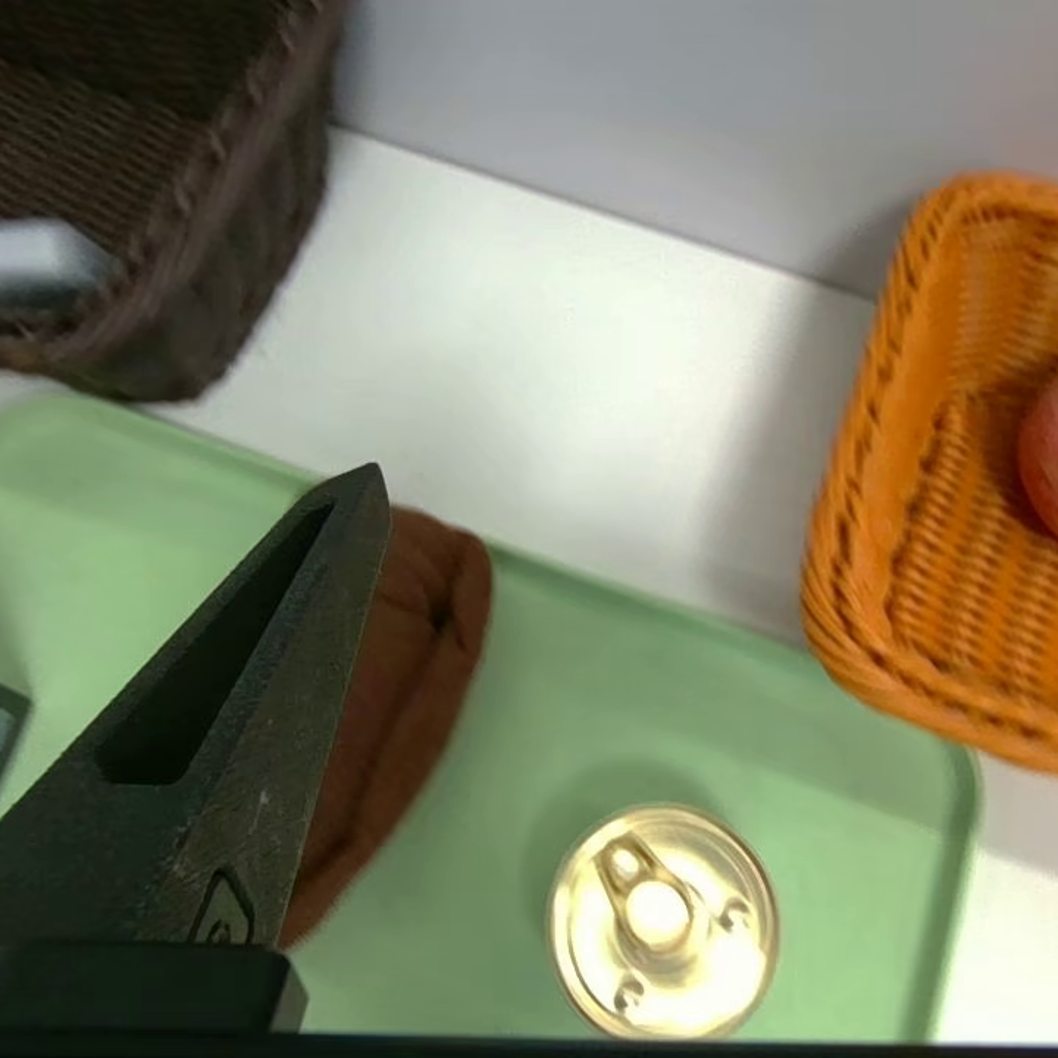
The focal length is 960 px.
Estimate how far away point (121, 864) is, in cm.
6.5
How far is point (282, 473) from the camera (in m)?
0.354
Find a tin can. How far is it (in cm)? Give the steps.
Position in the image: (661, 908)
Edges: (548, 921), (776, 921)
Span in pixels = 776 − 548 = 228 px
True span ≈ 6.5 cm
Depth = focal length × true span / span in pixels = 960 × 6.5 / 228 = 27.4 cm
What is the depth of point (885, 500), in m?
0.318
